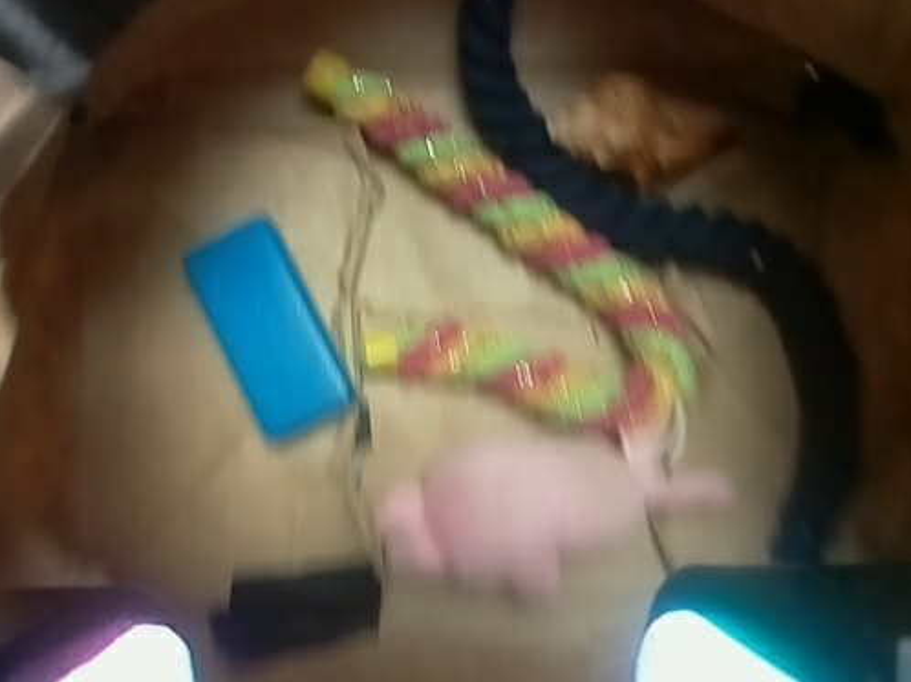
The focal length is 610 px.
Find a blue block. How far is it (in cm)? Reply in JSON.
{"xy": [267, 322], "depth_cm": 18.1}
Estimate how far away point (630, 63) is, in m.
0.182
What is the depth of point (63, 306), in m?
0.192
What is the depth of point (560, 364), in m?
0.184
